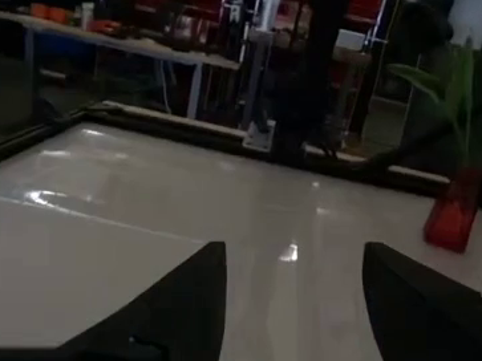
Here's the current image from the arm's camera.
- the red vase at pixel (449, 223) maximum length: 0.11 m
